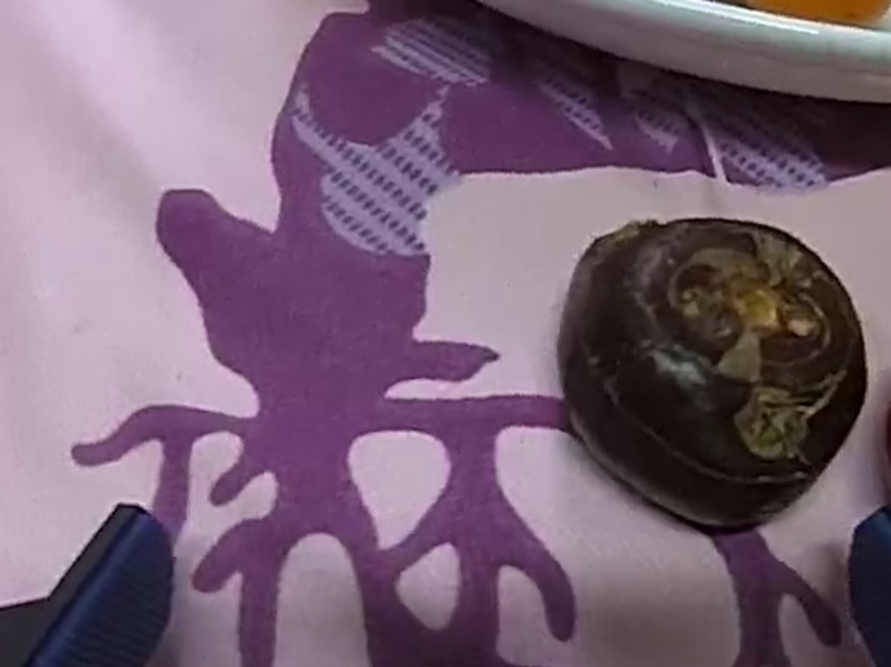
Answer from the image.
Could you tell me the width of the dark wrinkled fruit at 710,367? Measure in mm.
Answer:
42
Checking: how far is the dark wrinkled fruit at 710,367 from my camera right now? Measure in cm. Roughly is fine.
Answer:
12
